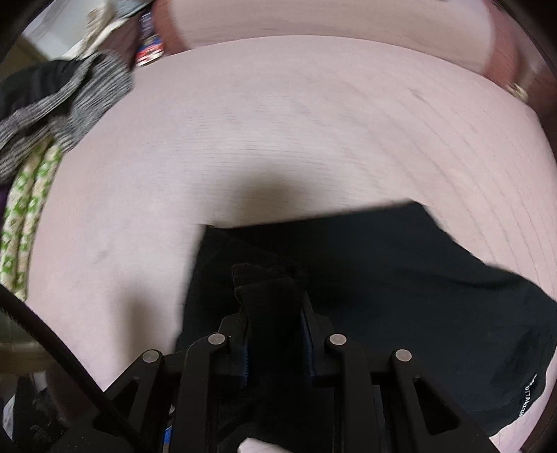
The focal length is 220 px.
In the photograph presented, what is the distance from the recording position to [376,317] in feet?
0.394

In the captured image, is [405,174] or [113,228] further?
[113,228]

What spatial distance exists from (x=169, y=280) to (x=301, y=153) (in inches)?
6.40

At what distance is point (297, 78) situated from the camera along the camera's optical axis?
218mm

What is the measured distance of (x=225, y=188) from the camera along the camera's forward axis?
0.619 feet

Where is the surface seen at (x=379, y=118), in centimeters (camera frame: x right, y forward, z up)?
(10.1, 18.2, 10.9)

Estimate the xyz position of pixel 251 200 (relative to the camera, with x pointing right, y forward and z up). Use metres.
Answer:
(-0.023, 0.180, 0.022)

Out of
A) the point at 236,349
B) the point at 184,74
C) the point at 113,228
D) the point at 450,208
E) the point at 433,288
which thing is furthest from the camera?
the point at 184,74

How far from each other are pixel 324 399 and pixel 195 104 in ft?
1.084

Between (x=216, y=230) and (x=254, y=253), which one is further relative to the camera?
(x=216, y=230)

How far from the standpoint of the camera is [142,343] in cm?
15.7

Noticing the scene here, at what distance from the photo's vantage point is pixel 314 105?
200 mm

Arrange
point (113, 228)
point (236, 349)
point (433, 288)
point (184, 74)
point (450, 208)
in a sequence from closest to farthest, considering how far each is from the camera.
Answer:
point (236, 349) → point (433, 288) → point (450, 208) → point (113, 228) → point (184, 74)

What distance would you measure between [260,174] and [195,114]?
0.437 feet

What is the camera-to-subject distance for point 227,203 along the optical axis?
184mm

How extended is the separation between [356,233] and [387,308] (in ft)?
0.177

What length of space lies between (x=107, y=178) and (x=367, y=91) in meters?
0.351

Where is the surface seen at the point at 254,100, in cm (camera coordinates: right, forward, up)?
(-2.7, 21.7, 14.2)

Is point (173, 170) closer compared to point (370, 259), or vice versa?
point (370, 259)

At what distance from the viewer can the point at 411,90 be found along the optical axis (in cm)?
18.8

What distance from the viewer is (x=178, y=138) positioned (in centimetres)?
22.2

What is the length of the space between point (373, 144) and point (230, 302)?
0.581 ft

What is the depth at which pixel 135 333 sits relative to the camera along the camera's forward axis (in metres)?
0.162
